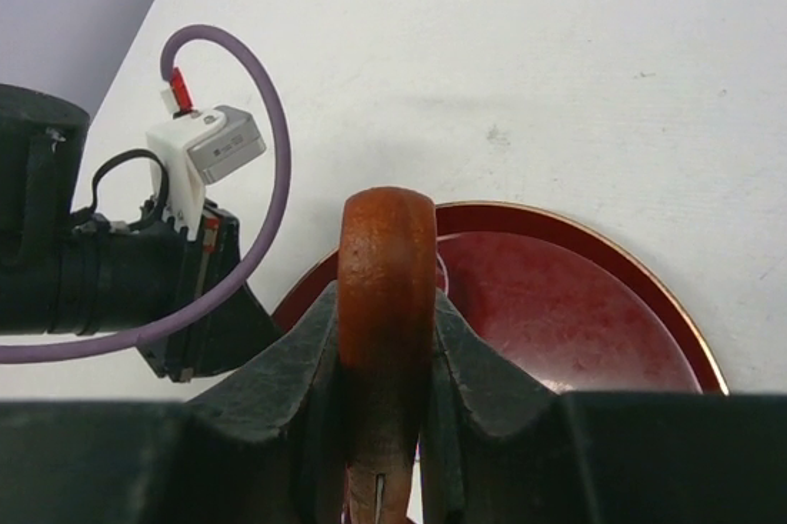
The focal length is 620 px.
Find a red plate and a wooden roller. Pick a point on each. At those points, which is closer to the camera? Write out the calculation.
Red plate: at (554, 294), depth ≈ 36.5 cm
Wooden roller: at (386, 247), depth ≈ 9.4 cm
Comparison: 9.4 < 36.5
Closer to the camera: wooden roller
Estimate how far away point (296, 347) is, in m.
0.101
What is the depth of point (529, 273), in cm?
37.8
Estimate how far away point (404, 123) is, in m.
0.475
